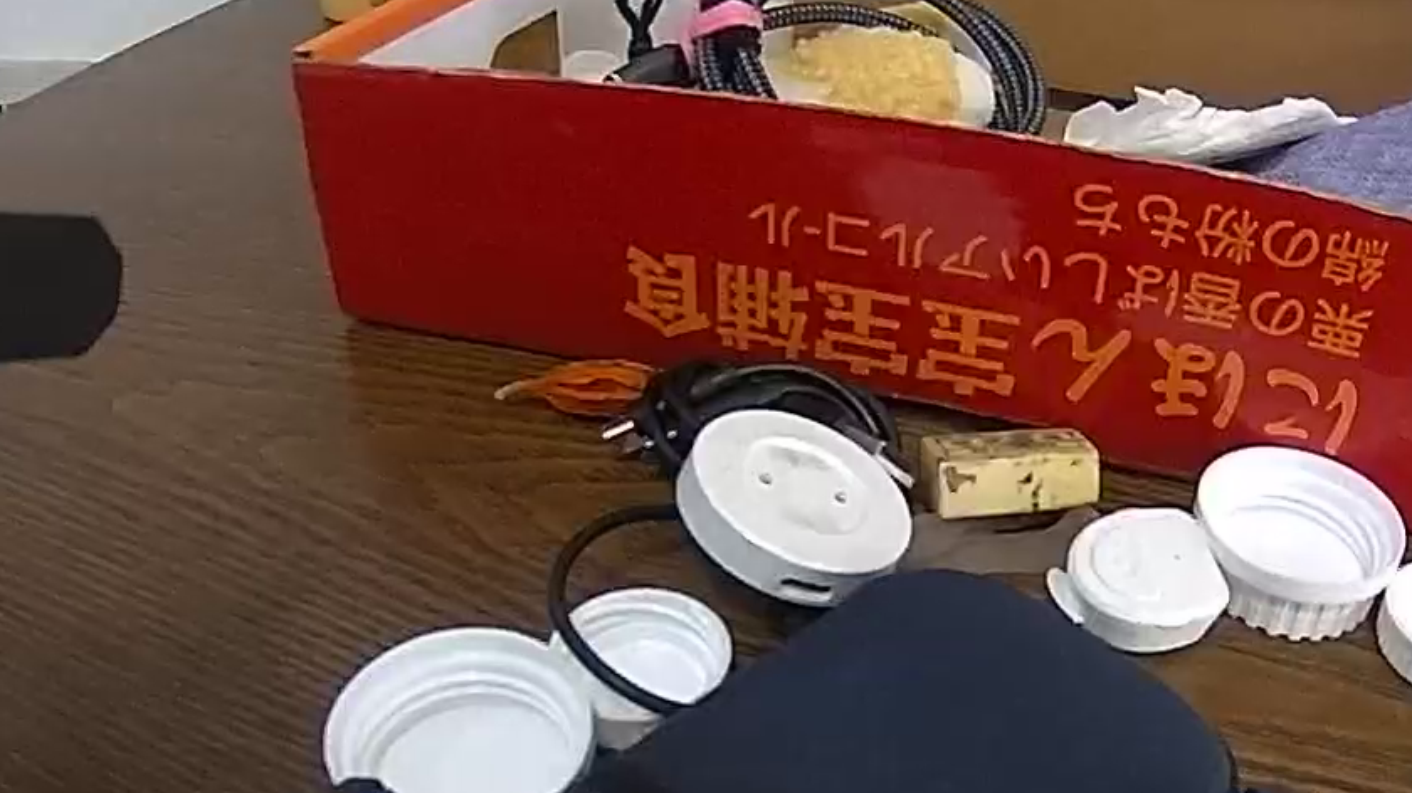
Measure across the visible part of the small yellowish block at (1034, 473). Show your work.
True size ≈ 3.4 cm
Edge pixels: (923, 478), (1099, 471)
Apparent size = sqrt((1099 - 923)^2 + (478 - 471)^2) = 176 px
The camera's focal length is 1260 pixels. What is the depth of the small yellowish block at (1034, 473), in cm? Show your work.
Depth = focal length * true size / apparent size = 1260 * 3.4 / 176 = 24.3 cm
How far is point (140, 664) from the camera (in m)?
0.209
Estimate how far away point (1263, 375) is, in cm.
23.3
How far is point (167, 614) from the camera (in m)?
0.220
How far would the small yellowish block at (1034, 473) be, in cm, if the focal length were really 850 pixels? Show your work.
Depth = focal length * true size / apparent size = 850 * 3.4 / 176 = 16.4 cm
